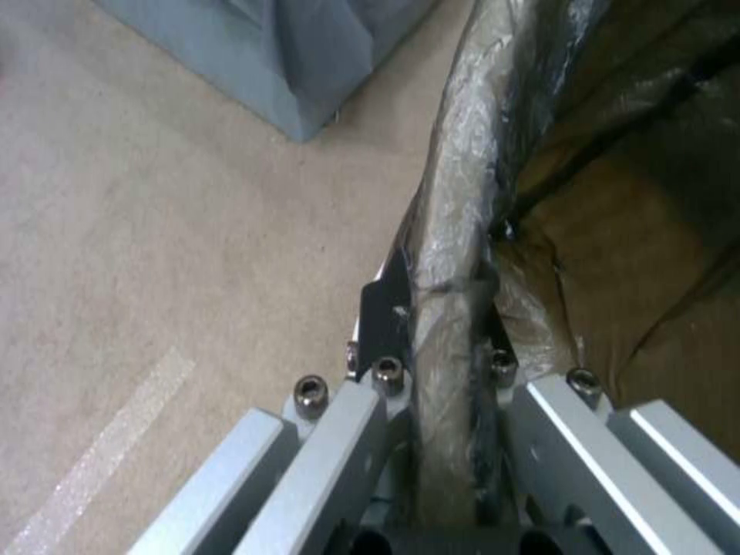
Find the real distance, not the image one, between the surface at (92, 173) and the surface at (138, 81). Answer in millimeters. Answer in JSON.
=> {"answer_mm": 197}
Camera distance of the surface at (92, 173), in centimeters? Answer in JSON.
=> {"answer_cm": 66.5}
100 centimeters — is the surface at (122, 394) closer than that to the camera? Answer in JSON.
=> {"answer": true}
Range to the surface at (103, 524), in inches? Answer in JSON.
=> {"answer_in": 16.8}
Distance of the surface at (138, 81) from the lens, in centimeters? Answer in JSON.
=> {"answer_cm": 77.1}
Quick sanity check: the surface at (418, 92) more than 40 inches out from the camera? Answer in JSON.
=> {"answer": false}
